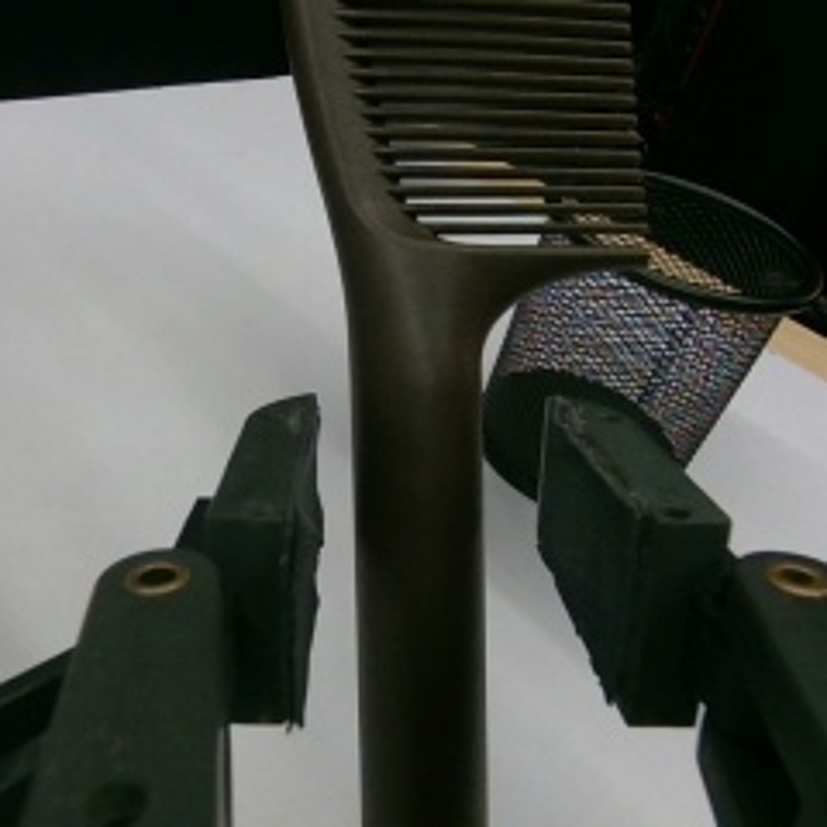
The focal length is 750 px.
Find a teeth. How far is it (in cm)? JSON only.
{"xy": [497, 105], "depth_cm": 9.4}
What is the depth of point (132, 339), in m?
0.300
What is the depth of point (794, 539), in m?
0.284
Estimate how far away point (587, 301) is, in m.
0.227
